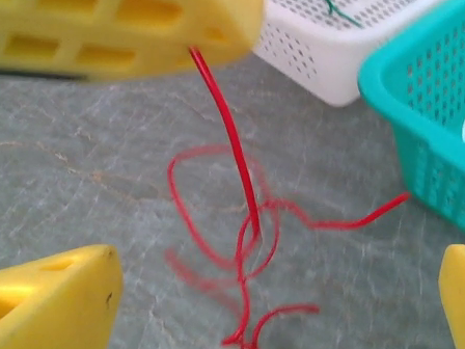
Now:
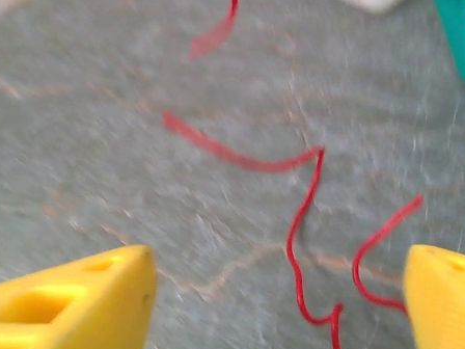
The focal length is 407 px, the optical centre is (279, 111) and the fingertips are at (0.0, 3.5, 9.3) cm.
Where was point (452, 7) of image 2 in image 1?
[407, 143]
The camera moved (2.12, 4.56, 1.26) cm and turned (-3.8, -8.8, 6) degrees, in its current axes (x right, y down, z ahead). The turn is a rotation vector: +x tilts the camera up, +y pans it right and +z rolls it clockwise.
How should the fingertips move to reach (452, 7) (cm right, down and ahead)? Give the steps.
In image 1: (407, 143)
Lens distortion: small
Without the rotation = (407, 143) rotated by (3.8, 8.8, -6) degrees = (481, 99)
Shift in y = 99 - 7 = 92 px
Pixels from centre = 99 - 111 = -12 px
Depth = (focal length × move down - pixels from centre × move ahead) / shift = (407 × 4.56 - (-12) × 1.26) / 92 = (1855.92 - (-15.12)) / 92 = 1871.04 / 92 = 20.3 cm
Right of the camera = (x - centre x) × depth / focal length = (452 - 279) × 20.3 / 407 = 8.6 cm
Down from the camera = (y - centre y) × depth / focal length = (7 - 111) × 20.3 / 407 = -5.2 cm
From the fingertips = (right, down, depth) - fingertips = (8.6, -5.2, 20.3) - (0.0, 3.5, 9.3) = (8.6, -8.7, 11.0) cm
Is that point where the fingertips would close? no
